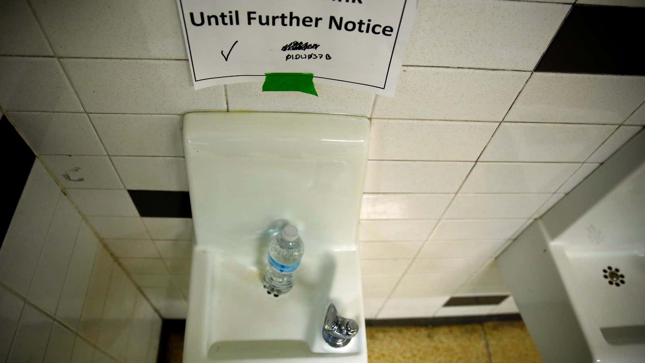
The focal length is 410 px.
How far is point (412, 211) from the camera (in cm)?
80.4
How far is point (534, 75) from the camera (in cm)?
58.1
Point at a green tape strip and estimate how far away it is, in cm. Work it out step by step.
Pixel: (290, 82)
Edges: (264, 81), (313, 84)
Size in the image = √((313 - 264)² + (84 - 81)²) = 49 px
True size ≈ 6.5 cm
Depth = focal length · true size / size in the image = 410 · 6.5 / 49 = 54.4 cm
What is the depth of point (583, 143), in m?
0.68
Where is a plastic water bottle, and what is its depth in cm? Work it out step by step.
Pixel: (283, 261)
Edges: (274, 296), (292, 225)
Size in the image = √((292 - 274)² + (296 - 225)²) = 73 px
True size ≈ 11.9 cm
Depth = focal length · true size / size in the image = 410 · 11.9 / 73 = 66.8 cm
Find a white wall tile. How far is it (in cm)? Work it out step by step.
Pixel: (139, 87)
Edges: (69, 78), (223, 97)
Size in the image = √((223 - 69)² + (97 - 78)²) = 155 px
True size ≈ 21.1 cm
Depth = focal length · true size / size in the image = 410 · 21.1 / 155 = 55.8 cm
